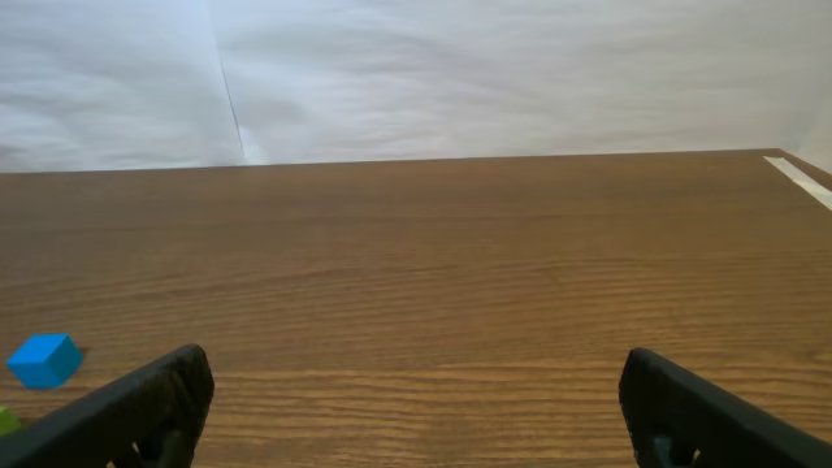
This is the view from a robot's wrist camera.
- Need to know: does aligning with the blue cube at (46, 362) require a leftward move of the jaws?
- Yep
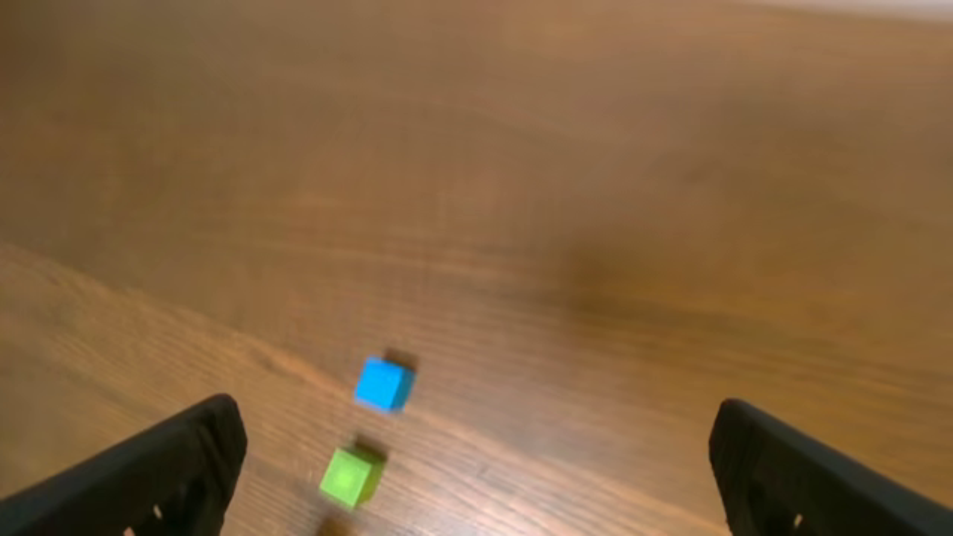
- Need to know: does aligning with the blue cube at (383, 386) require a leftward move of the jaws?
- Yep
